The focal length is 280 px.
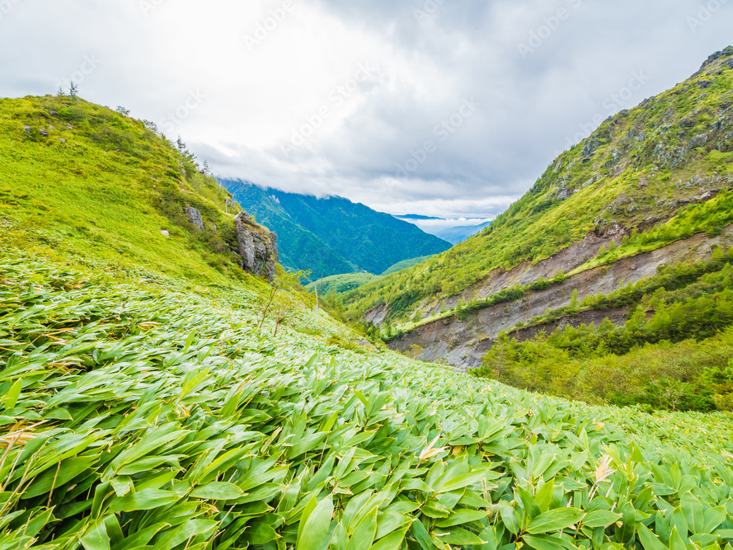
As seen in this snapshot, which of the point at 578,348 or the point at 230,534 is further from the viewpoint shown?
the point at 578,348

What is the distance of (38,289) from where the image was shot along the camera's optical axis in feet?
11.7

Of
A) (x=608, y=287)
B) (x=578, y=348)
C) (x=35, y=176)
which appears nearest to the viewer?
(x=35, y=176)

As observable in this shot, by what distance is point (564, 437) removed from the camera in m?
2.58

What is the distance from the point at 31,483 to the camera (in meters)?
1.11

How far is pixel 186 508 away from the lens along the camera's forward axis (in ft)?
3.63

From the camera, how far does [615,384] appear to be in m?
24.9

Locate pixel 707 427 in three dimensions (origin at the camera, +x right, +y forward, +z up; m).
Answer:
(11.19, 8.78, -5.00)

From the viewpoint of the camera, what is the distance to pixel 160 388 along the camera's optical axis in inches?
77.0

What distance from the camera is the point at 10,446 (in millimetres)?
1198

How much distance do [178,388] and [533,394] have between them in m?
10.4

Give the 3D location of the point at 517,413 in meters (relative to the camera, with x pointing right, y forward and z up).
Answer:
(1.53, 2.78, -1.40)

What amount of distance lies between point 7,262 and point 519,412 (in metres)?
7.12

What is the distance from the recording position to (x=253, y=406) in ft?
6.68

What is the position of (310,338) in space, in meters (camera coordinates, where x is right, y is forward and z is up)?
(-1.72, 8.81, -2.00)

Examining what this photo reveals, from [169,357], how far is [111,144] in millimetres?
46238

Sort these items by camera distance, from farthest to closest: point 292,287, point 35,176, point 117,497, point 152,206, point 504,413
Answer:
point 152,206 → point 35,176 → point 292,287 → point 504,413 → point 117,497

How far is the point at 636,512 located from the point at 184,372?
3177 mm

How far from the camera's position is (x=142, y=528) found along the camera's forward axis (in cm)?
105

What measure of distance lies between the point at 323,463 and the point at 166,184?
41.0 meters

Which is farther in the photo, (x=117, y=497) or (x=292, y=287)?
(x=292, y=287)

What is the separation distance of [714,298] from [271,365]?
262ft

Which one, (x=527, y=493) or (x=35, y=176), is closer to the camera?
(x=527, y=493)
